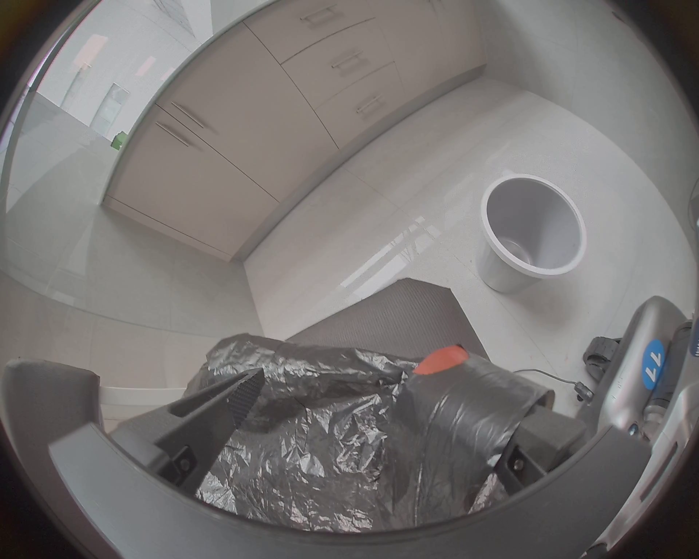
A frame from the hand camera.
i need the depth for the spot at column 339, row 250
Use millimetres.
739 mm
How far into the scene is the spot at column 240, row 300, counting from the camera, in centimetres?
79.8 cm
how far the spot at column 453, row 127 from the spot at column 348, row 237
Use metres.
0.765 m
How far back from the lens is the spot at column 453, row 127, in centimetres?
68.4 cm
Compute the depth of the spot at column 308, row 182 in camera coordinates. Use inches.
33.9 in
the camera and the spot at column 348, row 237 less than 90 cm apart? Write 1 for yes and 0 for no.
1
